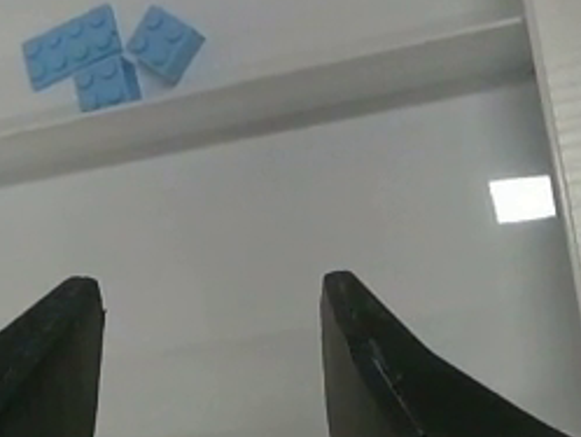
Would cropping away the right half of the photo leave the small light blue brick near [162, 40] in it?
Yes.
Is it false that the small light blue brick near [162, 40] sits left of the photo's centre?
No.
